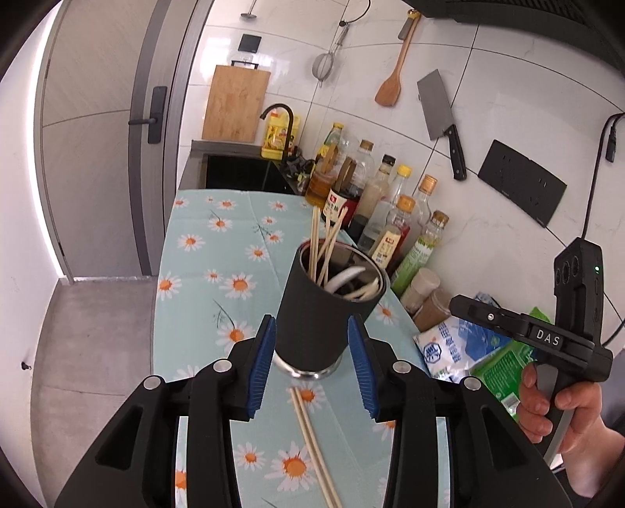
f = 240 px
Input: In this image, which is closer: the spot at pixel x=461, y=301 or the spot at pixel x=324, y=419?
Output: The spot at pixel x=461, y=301 is the nearer one.
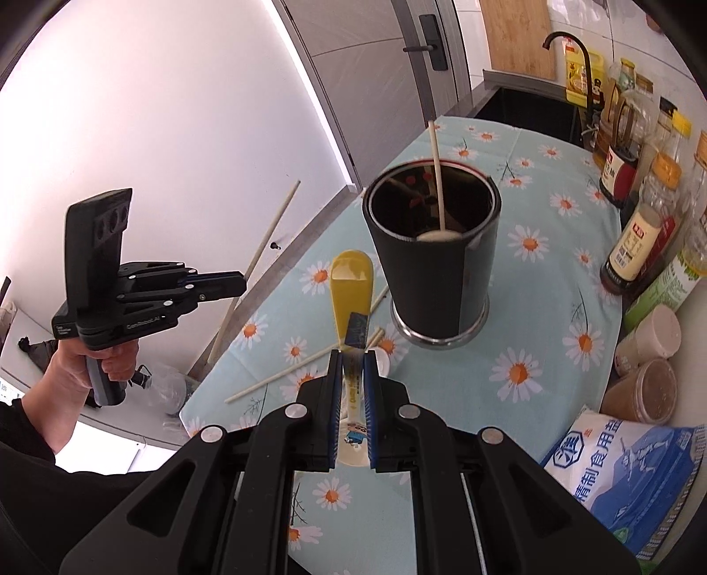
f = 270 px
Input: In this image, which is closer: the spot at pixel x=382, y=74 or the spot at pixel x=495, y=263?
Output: The spot at pixel x=495, y=263 is the nearer one.
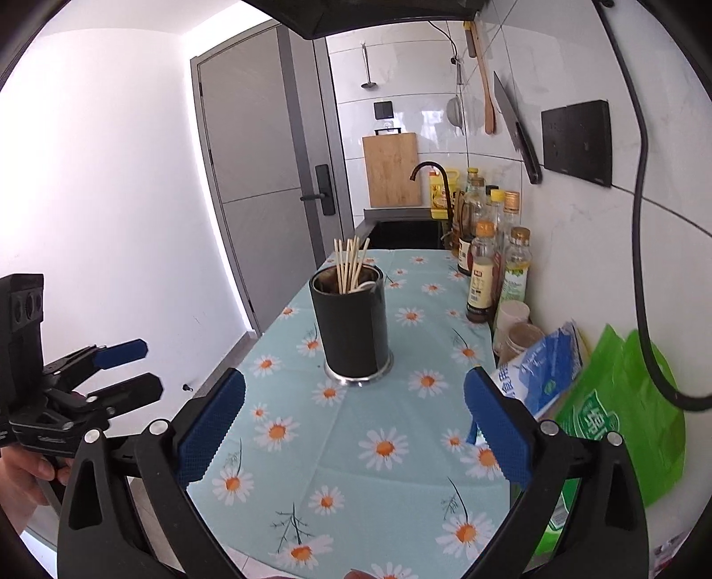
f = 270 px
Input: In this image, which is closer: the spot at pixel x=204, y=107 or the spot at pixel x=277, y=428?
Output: The spot at pixel x=277, y=428 is the nearer one.
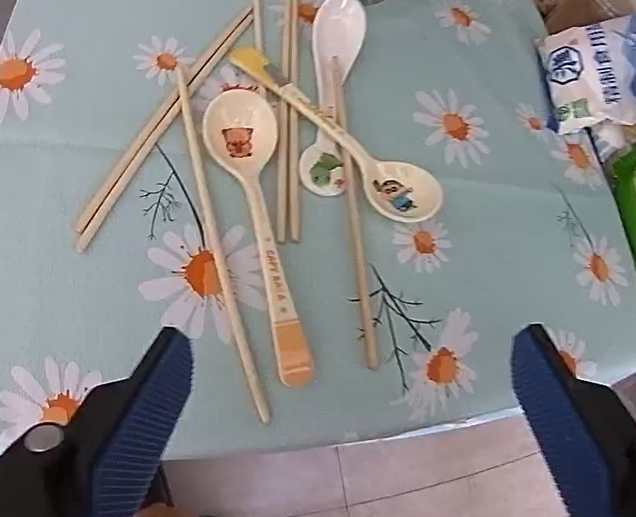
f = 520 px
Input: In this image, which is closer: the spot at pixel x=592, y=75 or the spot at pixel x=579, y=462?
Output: The spot at pixel x=579, y=462 is the nearer one.
